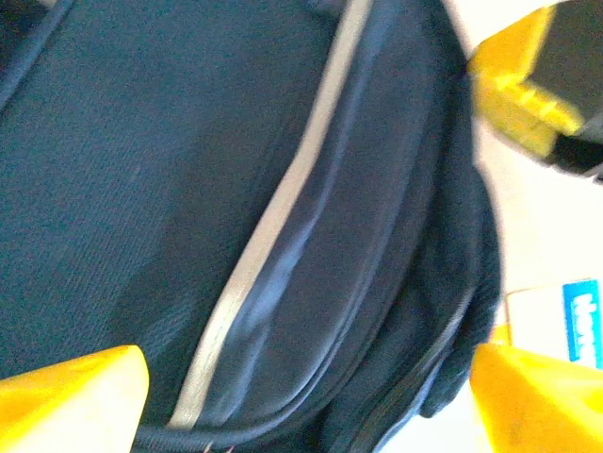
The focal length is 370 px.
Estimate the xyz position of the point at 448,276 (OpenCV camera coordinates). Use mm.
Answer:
(78, 27, 197)

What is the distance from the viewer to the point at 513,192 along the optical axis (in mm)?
313

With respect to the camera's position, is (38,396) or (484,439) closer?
(38,396)

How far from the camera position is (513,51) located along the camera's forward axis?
0.17m

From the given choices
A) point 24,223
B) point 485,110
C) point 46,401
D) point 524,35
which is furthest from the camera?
point 485,110

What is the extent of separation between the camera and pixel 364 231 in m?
0.18

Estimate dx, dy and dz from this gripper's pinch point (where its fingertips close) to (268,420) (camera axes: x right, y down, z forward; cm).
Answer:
(-1.5, 4.7, 6.1)

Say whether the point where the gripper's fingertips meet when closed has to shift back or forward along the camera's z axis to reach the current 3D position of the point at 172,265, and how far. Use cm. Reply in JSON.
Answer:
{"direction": "forward", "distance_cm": 4.9}

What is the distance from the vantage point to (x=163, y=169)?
0.473 ft

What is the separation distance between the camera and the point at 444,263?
20.0cm

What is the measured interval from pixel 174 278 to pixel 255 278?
0.106ft

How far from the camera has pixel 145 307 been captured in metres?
0.14

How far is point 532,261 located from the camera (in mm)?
317

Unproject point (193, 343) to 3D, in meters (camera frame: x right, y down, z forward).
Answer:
(-0.042, 0.045, 0.143)

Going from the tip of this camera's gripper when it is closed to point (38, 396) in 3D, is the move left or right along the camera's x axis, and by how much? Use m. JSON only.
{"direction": "left", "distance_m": 0.052}

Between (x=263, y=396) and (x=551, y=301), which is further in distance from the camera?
(x=551, y=301)

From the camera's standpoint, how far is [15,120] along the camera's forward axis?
0.406 ft

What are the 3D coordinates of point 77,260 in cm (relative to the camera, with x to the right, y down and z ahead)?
(-7.9, 1.2, 12.9)

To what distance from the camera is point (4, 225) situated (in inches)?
4.79

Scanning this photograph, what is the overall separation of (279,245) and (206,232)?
0.03 metres

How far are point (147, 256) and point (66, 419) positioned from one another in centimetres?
7.8

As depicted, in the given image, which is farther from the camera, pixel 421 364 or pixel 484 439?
pixel 484 439

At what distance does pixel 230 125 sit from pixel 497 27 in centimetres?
28.6

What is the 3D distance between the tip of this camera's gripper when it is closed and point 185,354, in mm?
68

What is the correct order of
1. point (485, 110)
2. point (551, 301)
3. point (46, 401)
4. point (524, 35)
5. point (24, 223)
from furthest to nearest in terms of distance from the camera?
1. point (551, 301)
2. point (485, 110)
3. point (524, 35)
4. point (24, 223)
5. point (46, 401)

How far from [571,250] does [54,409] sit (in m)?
0.41

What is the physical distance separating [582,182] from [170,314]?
40.1 cm
